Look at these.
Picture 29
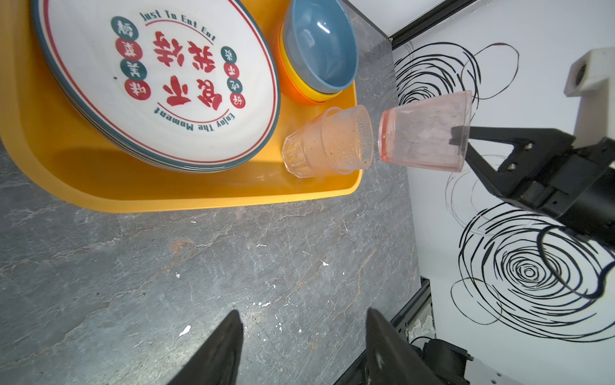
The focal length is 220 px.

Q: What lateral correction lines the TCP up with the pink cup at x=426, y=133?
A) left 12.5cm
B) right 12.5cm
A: B) right 12.5cm
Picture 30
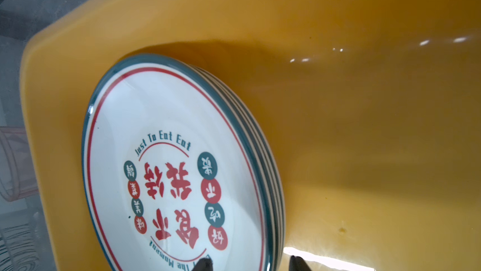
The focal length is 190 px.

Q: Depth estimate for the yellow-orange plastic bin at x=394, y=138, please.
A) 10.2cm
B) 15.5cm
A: A) 10.2cm
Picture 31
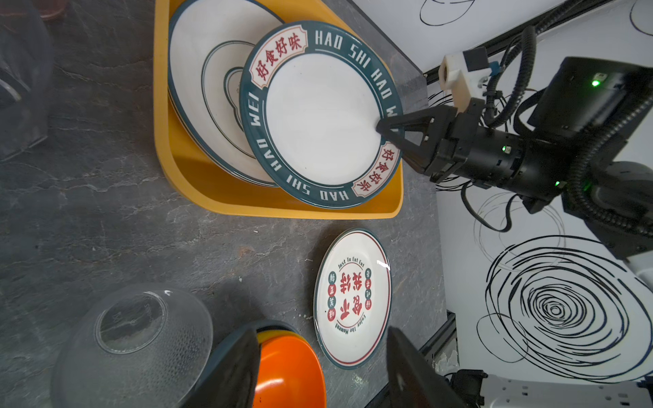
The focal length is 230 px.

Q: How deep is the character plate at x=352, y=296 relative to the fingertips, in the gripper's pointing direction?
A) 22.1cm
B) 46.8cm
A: A) 22.1cm
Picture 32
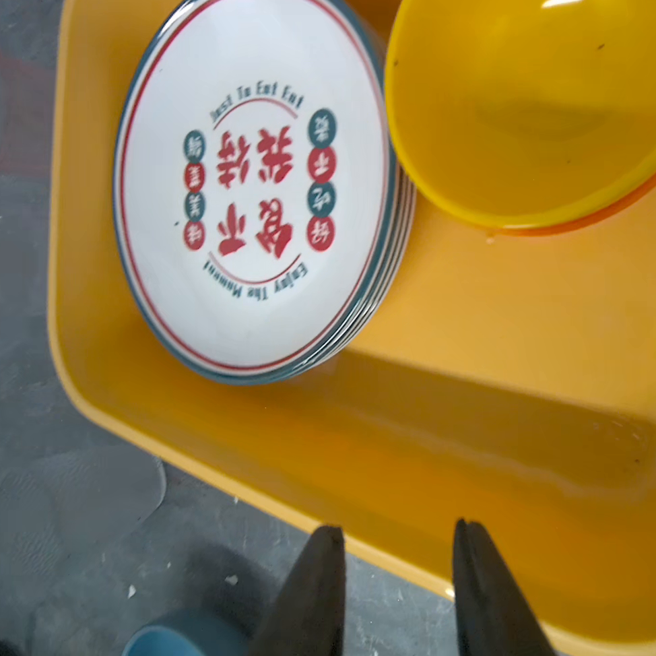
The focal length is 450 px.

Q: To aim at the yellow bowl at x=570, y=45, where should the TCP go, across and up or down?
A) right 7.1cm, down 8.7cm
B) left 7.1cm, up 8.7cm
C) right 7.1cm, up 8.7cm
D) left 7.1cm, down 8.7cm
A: C) right 7.1cm, up 8.7cm
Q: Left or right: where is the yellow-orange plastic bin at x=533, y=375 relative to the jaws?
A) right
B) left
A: A) right
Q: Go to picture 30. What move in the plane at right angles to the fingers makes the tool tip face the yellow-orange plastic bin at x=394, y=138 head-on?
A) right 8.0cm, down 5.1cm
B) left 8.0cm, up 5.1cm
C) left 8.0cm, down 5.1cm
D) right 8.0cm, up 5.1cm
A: D) right 8.0cm, up 5.1cm
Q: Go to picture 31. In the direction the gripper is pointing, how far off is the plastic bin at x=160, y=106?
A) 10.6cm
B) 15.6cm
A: A) 10.6cm
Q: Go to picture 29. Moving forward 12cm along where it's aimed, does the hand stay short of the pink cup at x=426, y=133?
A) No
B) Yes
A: B) Yes
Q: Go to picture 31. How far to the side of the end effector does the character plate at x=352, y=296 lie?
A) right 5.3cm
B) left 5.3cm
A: A) right 5.3cm
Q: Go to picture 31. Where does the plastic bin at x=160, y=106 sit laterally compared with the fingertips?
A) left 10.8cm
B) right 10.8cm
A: A) left 10.8cm
